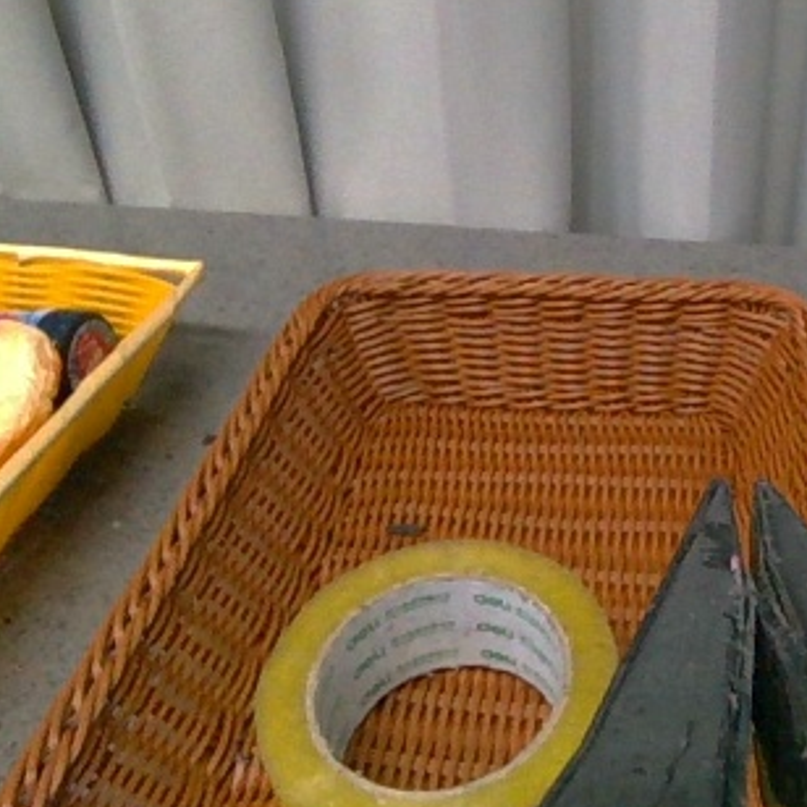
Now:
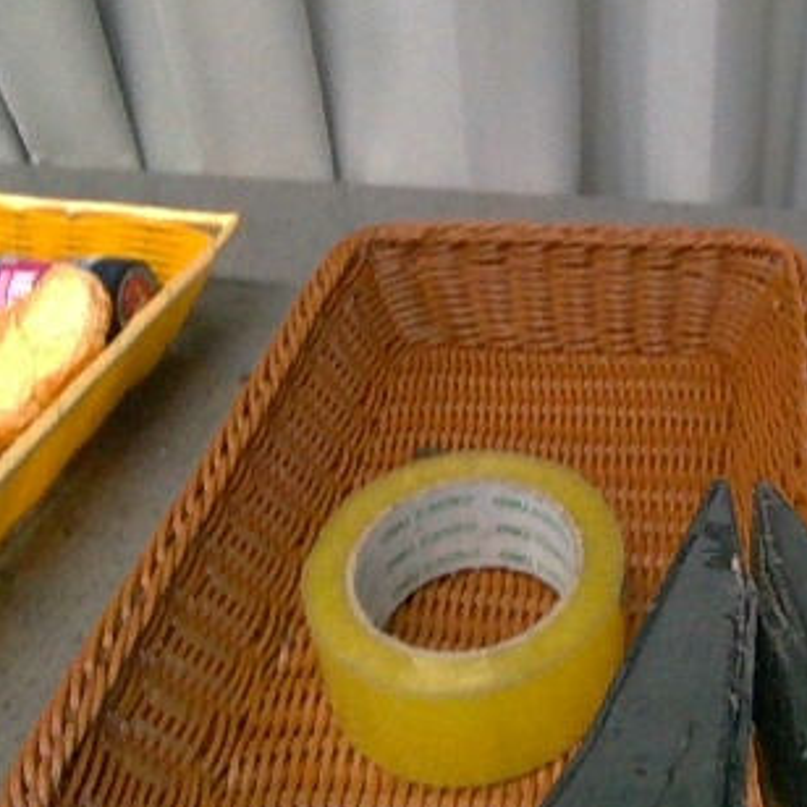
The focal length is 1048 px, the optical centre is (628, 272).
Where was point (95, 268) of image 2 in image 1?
[44, 323]
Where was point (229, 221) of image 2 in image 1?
[192, 268]
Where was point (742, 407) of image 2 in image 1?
[746, 477]
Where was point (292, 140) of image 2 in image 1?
[265, 171]
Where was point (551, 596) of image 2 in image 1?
[537, 700]
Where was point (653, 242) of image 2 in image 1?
[649, 294]
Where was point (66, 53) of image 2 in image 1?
[25, 81]
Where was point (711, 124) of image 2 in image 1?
[710, 157]
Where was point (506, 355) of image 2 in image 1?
[491, 414]
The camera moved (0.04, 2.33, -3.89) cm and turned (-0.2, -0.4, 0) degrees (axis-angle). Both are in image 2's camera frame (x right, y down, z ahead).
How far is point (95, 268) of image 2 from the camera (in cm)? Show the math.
Same point in image 1: (44, 323)
Lens distortion: small
Without the rotation = (44, 323) rotated by (0.2, 0.4, 0) degrees = (54, 319)
Disparity in y = 319 - 268 = 51 px
Pixels from centre = 319 - 272 = 47 px
Depth = (focal length · move down - pixels from centre · move ahead) / disparity = (1048 · 2.33 - 47 · (-3.89)) / 51 = (2441.84 - (-182.83)) / 51 = 2624.67 / 51 = 51.5 cm
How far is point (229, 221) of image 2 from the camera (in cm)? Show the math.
Same point in image 1: (192, 268)
Lens distortion: small
Without the rotation = (192, 268) rotated by (0.2, 0.4, 0) degrees = (201, 264)
Disparity in y = 264 - 221 = 43 px
Pixels from centre = 264 - 272 = -8 px
Depth = (focal length · move down - pixels from centre · move ahead) / disparity = (1048 · 2.33 - (-8) · (-3.89)) / 43 = (2441.84 - 31.12) / 43 = 2410.72 / 43 = 56.1 cm
